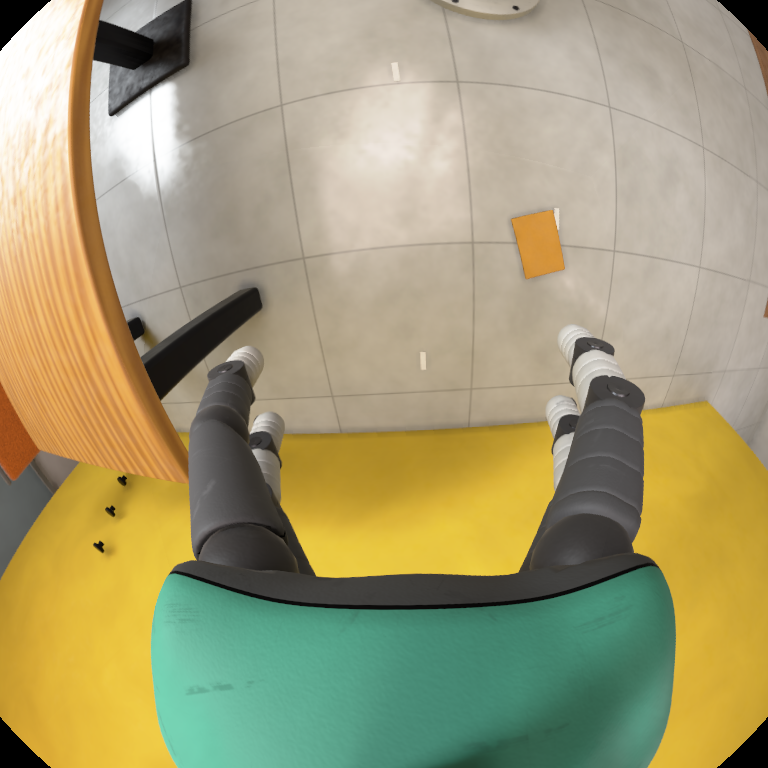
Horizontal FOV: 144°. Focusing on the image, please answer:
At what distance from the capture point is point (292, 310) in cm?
112.7

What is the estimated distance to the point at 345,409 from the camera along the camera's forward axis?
1.36 m

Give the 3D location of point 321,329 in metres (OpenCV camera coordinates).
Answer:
(-0.243, -0.212, 1.163)

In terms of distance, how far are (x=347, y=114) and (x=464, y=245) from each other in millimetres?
616

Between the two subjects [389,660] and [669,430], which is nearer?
[389,660]

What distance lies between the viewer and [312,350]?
1.21m

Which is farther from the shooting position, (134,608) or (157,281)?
(157,281)

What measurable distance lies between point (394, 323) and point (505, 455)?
706 millimetres

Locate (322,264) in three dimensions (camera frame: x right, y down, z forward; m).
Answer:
(-0.220, -0.428, 1.026)

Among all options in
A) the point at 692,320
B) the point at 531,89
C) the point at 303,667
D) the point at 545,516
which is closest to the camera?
the point at 303,667

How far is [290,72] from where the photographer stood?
628 mm

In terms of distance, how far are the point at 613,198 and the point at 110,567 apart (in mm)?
2499

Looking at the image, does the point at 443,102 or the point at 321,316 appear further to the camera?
the point at 321,316

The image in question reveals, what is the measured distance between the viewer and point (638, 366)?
1127 mm

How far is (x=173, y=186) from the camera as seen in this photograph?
0.84 m

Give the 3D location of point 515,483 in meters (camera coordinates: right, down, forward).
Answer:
(0.503, 0.380, 1.056)

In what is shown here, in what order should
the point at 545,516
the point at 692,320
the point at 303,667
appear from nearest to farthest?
1. the point at 303,667
2. the point at 545,516
3. the point at 692,320

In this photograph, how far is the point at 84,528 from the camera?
0.89 meters

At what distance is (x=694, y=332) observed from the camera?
38.75 inches

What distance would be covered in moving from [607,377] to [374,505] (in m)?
1.09

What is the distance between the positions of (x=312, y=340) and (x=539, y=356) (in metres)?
0.93

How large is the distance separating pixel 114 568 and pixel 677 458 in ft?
8.33

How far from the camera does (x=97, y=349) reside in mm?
368
